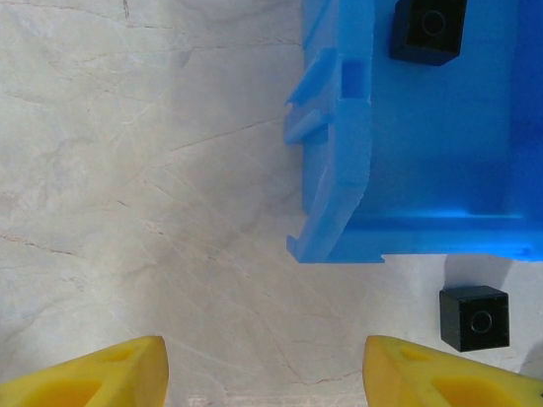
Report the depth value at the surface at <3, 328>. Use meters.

0.211

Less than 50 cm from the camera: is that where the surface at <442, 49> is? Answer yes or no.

Yes.

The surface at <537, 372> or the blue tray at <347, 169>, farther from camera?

surface at <537, 372>

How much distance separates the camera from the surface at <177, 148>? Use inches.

8.6

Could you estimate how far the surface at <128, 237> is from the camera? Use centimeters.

21.7

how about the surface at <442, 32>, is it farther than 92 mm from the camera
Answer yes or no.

Yes.

